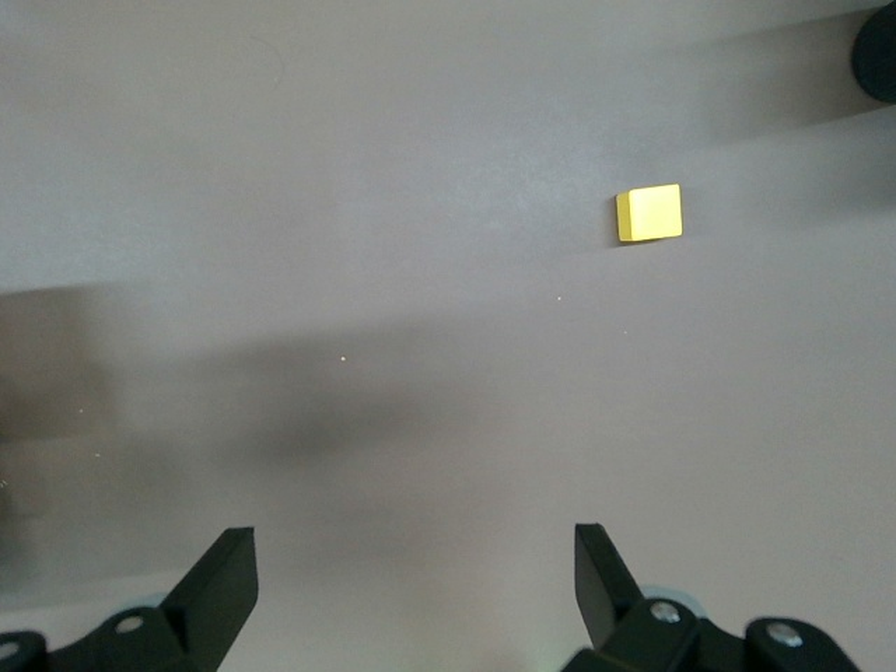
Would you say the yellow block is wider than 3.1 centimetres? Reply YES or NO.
YES
